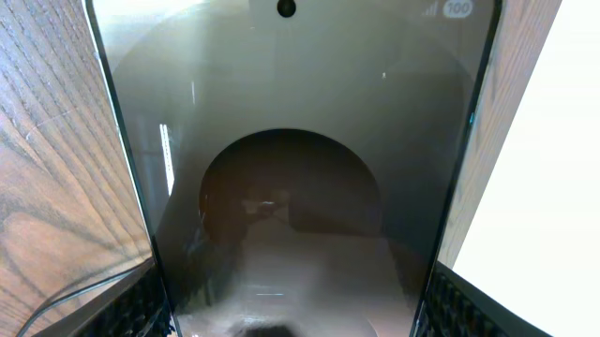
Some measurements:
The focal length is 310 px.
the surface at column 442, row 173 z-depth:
79 mm
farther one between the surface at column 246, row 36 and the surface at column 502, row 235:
The surface at column 502, row 235
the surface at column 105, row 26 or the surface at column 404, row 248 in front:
The surface at column 105, row 26
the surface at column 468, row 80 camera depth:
68 mm
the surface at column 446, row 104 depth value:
72 mm
